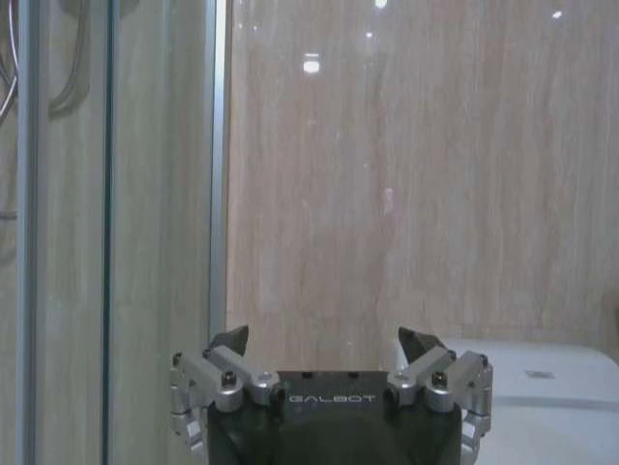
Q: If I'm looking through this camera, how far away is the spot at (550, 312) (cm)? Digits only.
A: 74
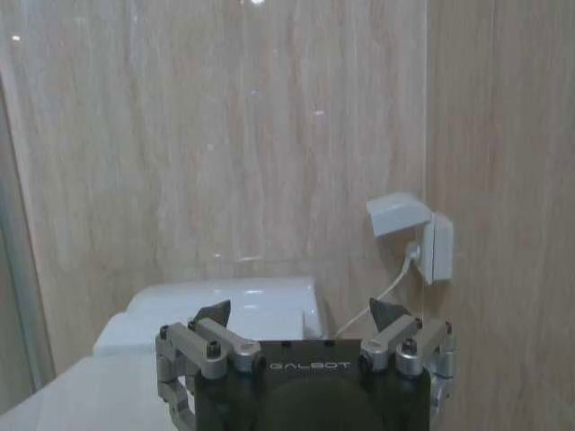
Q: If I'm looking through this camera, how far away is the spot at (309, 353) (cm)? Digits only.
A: 15
